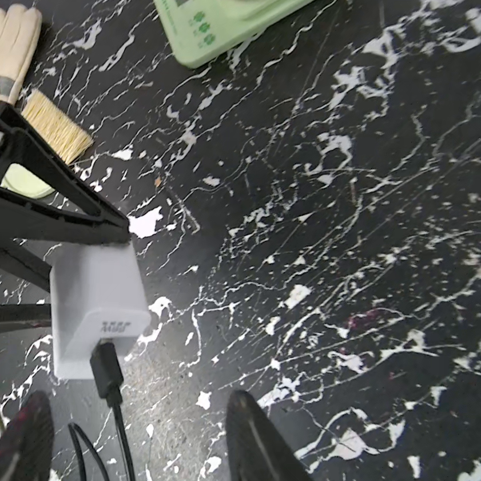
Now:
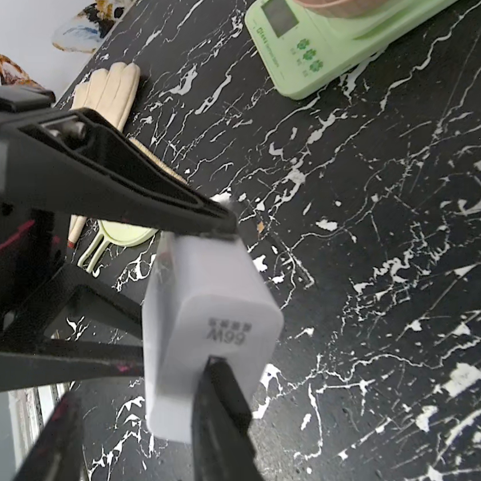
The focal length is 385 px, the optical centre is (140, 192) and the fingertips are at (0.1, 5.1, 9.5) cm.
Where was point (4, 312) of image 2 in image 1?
out of view
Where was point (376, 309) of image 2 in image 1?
[244, 248]
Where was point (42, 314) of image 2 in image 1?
out of view
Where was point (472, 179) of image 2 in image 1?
[315, 148]
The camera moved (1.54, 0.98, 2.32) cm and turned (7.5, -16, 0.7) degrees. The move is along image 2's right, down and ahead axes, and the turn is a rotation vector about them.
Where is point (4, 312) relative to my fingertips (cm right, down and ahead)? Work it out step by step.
Same point in image 1: out of view, so can't triangulate
Estimated depth ≈ 14.3 cm
Right of the camera ≈ -5.0 cm
Down from the camera ≈ 4.2 cm
Offset = (right, down, depth) - fingertips = (-5.0, 4.2, 14.3) - (0.1, 5.1, 9.5) = (-5.1, -0.9, 4.8) cm
Is that point where the fingertips would close? no
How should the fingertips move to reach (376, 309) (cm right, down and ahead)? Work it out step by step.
Same point in image 1: (244, 248)
Lens distortion: small
Without the rotation = (244, 248) rotated by (-7.5, 16, -0.7) degrees = (379, 310)
Disparity in x = 379 - 376 = 3 px, too small to triangulate
Estimated depth ≈ 25.1 cm
Right of the camera ≈ 15.4 cm
Down from the camera ≈ 7.2 cm
Offset = (right, down, depth) - fingertips = (15.4, 7.2, 25.1) - (0.1, 5.1, 9.5) = (15.3, 2.1, 15.6) cm
Is that point where the fingertips would close? no
